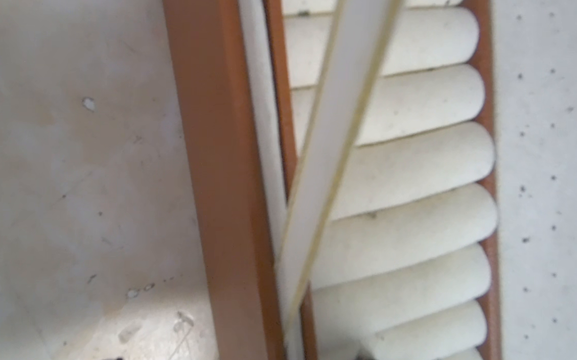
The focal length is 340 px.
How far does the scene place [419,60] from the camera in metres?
0.09

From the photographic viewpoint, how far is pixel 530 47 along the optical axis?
10.1 centimetres

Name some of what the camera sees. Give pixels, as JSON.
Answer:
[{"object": "pale ribbon strap", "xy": [351, 90]}]

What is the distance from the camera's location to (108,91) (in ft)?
0.34

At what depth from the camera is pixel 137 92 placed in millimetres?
108

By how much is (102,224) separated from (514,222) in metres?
0.12

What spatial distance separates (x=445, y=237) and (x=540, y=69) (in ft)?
0.16

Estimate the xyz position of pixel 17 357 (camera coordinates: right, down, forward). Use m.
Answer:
(-0.086, 0.053, 0.096)

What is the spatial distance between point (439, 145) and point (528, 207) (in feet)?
0.12

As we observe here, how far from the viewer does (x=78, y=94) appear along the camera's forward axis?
99 millimetres

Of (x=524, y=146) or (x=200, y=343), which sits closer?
(x=524, y=146)

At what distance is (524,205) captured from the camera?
107mm

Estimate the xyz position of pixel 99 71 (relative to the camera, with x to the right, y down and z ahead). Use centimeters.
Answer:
(-6.1, -3.3, 10.1)

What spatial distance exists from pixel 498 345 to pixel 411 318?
36mm

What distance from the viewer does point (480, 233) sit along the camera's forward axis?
0.10 meters

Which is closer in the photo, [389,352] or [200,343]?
[389,352]

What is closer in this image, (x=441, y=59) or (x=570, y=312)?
(x=441, y=59)

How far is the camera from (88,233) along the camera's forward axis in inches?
4.08
